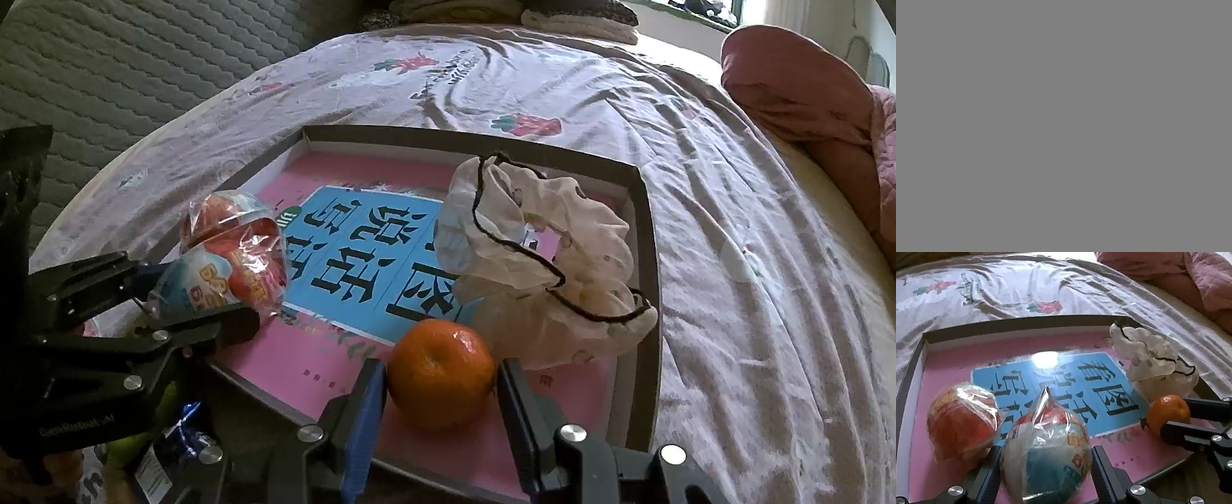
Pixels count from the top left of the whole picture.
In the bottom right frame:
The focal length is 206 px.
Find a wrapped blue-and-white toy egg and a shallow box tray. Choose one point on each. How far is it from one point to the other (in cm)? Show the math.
Wrapped blue-and-white toy egg: pixel (1049, 468), depth ≈ 9.2 cm
Shallow box tray: pixel (907, 382), depth ≈ 16.0 cm
Difference across the image ≈ 14.2 cm
Depth difference = 16.0 - 9.2 = 6.8 cm
Straight-line distance = √(difference across the image² + depth difference²) = √(14.2² + 6.8²) = 15.7 cm
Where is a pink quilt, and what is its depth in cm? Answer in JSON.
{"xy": [1202, 272], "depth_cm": 49.6}
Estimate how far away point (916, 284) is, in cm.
42.5
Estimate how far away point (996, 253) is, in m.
0.865
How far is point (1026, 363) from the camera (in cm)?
22.6
